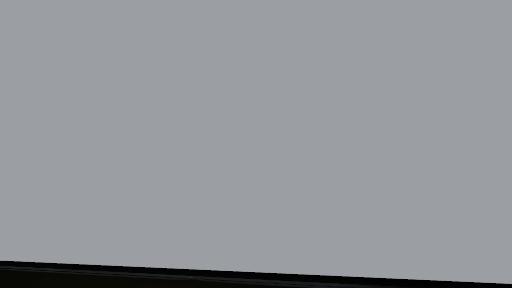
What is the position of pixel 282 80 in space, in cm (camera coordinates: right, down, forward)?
(2.1, -5.1, 34.3)

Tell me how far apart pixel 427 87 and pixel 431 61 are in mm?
18

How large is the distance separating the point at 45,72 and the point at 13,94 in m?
0.054

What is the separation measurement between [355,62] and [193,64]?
0.138m

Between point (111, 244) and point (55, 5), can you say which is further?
point (111, 244)

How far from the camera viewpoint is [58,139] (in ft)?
1.459

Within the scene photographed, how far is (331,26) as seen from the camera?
1.052ft

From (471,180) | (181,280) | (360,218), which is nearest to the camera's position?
(471,180)

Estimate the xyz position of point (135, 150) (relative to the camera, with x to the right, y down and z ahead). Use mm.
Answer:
(-117, 6, 412)

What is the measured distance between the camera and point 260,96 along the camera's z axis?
13.90 inches

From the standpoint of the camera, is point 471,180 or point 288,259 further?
point 288,259

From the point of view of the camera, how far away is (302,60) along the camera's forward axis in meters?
0.334

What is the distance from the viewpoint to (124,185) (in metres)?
0.426

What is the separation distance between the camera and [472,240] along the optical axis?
0.316 m

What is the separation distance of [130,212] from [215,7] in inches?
8.64

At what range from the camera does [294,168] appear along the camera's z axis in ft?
1.167

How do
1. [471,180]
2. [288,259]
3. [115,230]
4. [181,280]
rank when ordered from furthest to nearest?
[115,230]
[181,280]
[288,259]
[471,180]

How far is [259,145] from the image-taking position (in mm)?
363

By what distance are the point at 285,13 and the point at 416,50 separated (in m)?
0.102

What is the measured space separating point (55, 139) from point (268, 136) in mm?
238

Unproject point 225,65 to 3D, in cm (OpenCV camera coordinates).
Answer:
(-2.6, -6.6, 35.9)

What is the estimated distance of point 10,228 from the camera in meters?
0.502
